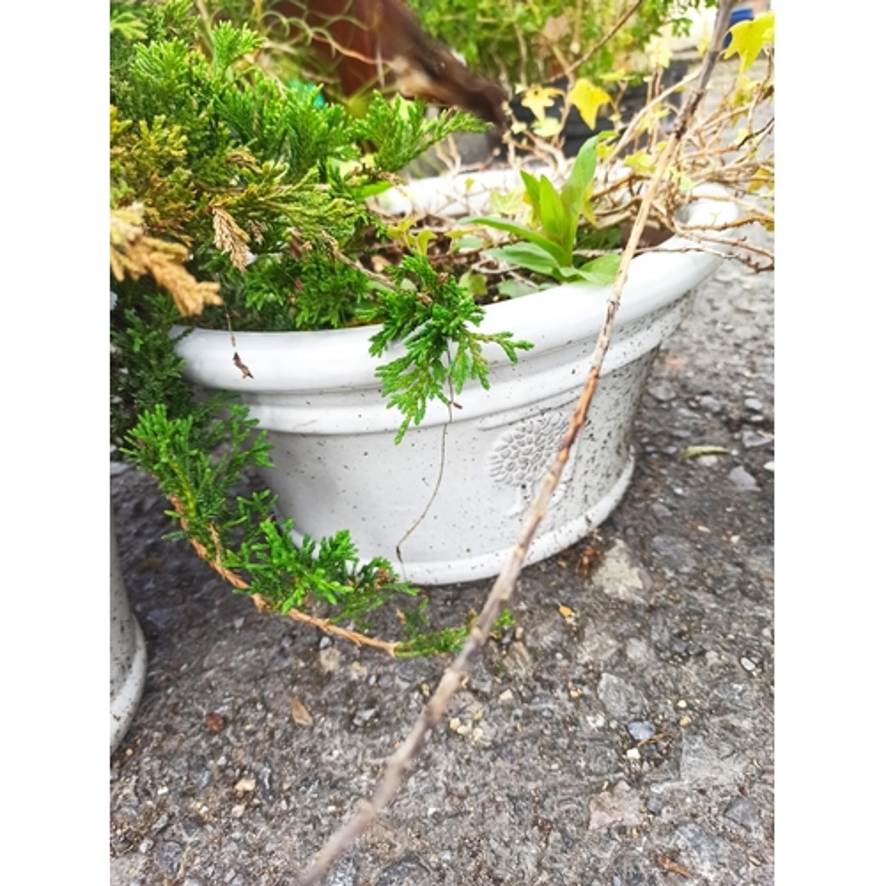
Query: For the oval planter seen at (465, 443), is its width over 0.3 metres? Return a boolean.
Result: True
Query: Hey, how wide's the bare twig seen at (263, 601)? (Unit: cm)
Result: 0.7 centimetres
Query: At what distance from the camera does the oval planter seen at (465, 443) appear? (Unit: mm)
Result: 933 millimetres
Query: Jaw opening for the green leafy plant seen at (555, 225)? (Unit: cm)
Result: 11.9 centimetres
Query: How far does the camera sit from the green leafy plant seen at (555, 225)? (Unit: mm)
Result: 934 millimetres
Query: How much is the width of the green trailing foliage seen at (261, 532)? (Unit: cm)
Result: 7.9 centimetres
